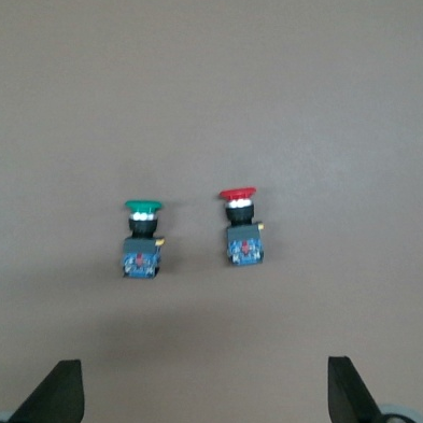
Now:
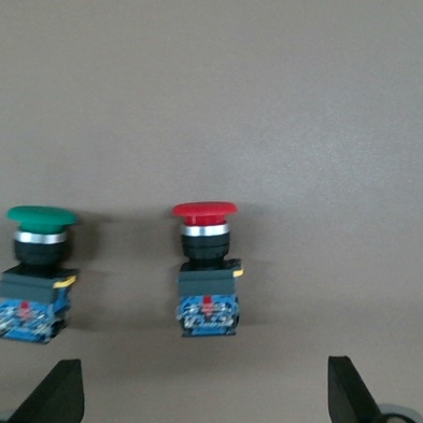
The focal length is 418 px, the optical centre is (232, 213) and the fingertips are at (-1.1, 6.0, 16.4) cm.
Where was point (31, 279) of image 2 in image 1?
[141, 240]
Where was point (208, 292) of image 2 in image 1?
[244, 238]
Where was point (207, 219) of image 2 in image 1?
[239, 197]
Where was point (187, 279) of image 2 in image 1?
[231, 232]
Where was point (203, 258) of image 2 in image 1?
[239, 220]
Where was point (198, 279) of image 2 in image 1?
[238, 232]
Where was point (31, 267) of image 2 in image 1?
[140, 234]
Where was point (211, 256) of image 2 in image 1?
[244, 218]
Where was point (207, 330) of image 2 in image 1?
[246, 262]
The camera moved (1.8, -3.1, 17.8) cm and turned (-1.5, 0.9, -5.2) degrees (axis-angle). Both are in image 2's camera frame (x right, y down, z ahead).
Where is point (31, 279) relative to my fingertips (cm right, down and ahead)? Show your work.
Same point in image 1: (141, 240)
Lens distortion: small
With the camera's turn undone = (141, 240) rotated by (1.5, -0.9, 5.2) degrees = (133, 220)
Shift in x = 133 − 31 = 102 px
Pixels from centre = 133 − 232 = -99 px
Depth = (focal length × move right − pixels from centre × move ahead) / shift = (418 × 1.8 − (-99) × 17.8) / 102 = (752.4 − (-1762.2)) / 102 = 2514.6 / 102 = 24.7 cm
Right of the camera = (x − centre x) × depth / focal length = (31 − 232) × 24.7 / 418 = -11.9 cm
Down from the camera = (y − centre y) × depth / focal length = (279 − 213) × 24.7 / 418 = 3.9 cm
From the fingertips = (right, down, depth) − fingertips = (-11.9, 3.9, 24.7) − (-1.1, 6.0, 16.4) = (-10.8, -2.1, 8.3) cm
Is that point where the fingertips would close? no
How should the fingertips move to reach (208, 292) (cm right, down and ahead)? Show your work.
Same point in image 1: (244, 238)
Lens distortion: small
With the camera's turn undone = (244, 238) rotated by (1.5, -0.9, 5.2) degrees = (236, 228)
Shift in y = 228 − 292 = -64 px
Pixels from centre = 228 − 213 = 15 px
Depth = (focal length × move down − pixels from centre × move ahead) / shift = (418 × (-3.1) − 15 × 17.8) / (-64) = (-1295.8 − 267) / (-64) = -1562.8 / (-64) = 24.4 cm
Right of the camera = (x − centre x) × depth / focal length = (208 − 232) × 24.4 / 418 = -1.4 cm
Down from the camera = (y − centre y) × depth / focal length = (292 − 213) × 24.4 / 418 = 4.6 cm
From the fingertips = (right, down, depth) − fingertips = (-1.4, 4.6, 24.4) − (-1.1, 6.0, 16.4) = (-0.3, -1.4, 8.0) cm
Is that point where the fingertips would close? no
